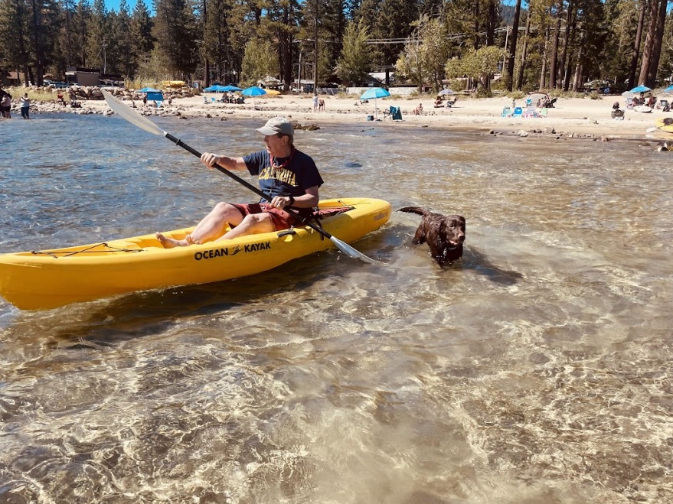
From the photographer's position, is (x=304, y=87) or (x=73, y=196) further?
(x=304, y=87)

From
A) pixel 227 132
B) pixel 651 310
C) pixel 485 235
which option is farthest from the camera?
pixel 227 132

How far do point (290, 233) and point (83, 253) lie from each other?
216 centimetres

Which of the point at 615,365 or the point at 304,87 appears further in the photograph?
the point at 304,87

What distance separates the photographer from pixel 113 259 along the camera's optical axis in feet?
15.5

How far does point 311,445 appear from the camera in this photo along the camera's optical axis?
3141 mm

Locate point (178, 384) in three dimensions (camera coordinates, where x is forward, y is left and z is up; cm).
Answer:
(379, 116, -97)

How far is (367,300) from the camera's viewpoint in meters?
5.38

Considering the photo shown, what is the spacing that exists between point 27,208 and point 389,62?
209ft

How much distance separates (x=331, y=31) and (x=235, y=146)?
51.2 meters

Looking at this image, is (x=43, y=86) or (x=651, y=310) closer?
(x=651, y=310)

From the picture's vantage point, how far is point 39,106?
44531 mm

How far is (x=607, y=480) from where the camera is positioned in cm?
283

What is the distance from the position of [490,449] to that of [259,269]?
11.1 feet

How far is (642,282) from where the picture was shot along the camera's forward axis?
18.9 ft

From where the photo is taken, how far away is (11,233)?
24.6 feet

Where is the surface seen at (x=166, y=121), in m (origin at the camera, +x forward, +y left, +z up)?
(33.23, 10.82, 8.29)

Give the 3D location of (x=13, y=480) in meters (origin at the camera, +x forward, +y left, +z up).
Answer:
(2.83, 1.76, -1.25)

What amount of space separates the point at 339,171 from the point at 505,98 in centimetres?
2854

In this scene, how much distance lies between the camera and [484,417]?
3400 millimetres

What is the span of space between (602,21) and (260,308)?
48050mm

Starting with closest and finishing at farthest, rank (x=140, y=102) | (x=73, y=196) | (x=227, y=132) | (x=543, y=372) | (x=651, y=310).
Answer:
(x=543, y=372), (x=651, y=310), (x=73, y=196), (x=227, y=132), (x=140, y=102)

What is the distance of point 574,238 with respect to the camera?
759 cm
